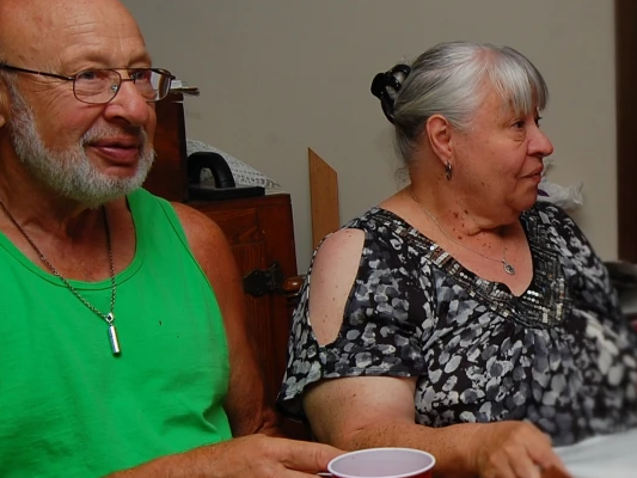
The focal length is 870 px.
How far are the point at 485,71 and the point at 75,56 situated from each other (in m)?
0.63

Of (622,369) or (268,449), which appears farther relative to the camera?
(268,449)

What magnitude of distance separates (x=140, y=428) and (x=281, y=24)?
48.3 inches

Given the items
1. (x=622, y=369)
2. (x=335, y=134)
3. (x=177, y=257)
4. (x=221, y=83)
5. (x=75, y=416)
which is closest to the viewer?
(x=622, y=369)

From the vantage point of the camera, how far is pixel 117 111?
1157mm

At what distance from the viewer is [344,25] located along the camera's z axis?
1.81 meters

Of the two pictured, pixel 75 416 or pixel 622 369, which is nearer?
pixel 622 369

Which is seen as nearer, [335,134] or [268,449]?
[268,449]

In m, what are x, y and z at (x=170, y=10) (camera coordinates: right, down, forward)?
(-0.39, -0.61, 2.30)

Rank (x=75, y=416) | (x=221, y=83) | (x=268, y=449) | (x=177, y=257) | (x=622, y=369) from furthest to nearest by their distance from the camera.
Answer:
1. (x=221, y=83)
2. (x=177, y=257)
3. (x=75, y=416)
4. (x=268, y=449)
5. (x=622, y=369)

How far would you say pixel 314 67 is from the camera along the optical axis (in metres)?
1.93

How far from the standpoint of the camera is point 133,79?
118 cm

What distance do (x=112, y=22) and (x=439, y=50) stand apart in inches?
21.5

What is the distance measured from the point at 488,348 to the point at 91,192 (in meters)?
0.60

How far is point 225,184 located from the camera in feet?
6.19

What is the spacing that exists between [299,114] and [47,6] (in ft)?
2.82

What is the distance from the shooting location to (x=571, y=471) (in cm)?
72

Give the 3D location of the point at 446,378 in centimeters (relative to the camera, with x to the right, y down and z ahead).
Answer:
(19, 20, 129)

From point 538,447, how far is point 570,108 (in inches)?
13.9

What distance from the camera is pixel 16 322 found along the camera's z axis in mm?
1074

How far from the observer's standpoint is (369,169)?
168 centimetres

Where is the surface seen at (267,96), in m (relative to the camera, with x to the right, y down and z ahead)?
(-0.12, -0.35, 2.11)

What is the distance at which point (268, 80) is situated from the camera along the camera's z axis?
211 cm
